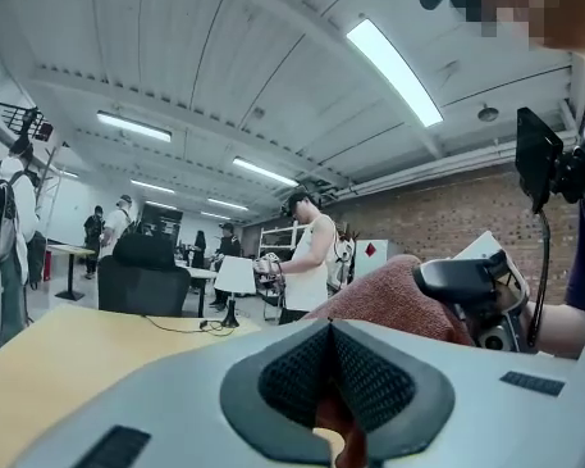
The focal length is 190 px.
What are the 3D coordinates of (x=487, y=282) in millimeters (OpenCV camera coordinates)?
(153, 42, 106)

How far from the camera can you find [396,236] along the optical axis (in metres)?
2.838

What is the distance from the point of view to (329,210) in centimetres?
433.4

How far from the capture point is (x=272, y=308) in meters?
3.887

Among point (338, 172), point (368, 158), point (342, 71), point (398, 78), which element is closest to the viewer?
point (398, 78)

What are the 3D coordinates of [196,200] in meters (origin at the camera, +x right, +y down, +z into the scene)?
(-2.818, -0.941, 5.473)

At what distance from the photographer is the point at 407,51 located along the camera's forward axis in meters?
1.034

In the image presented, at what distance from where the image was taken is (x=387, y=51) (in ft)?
2.956

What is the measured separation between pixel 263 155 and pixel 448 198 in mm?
2975

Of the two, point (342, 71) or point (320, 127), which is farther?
point (320, 127)

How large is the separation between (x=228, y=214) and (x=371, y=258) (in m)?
4.525

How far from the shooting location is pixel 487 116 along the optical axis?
0.981 metres

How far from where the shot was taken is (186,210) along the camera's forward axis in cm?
554.0

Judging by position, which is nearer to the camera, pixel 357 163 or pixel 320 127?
pixel 320 127

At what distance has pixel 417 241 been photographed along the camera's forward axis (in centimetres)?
250.7

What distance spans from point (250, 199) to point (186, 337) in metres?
4.937

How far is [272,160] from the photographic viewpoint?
3.401 m

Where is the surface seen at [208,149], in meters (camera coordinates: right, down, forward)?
(-1.635, -1.565, 3.423)

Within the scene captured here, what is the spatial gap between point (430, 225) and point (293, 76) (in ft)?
8.654

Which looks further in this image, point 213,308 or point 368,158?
point 213,308

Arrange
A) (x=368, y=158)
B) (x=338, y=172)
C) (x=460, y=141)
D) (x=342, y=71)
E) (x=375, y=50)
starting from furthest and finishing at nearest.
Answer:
(x=338, y=172) > (x=368, y=158) > (x=460, y=141) > (x=342, y=71) > (x=375, y=50)

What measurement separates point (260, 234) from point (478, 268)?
528.2cm

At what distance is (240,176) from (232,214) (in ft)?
5.181
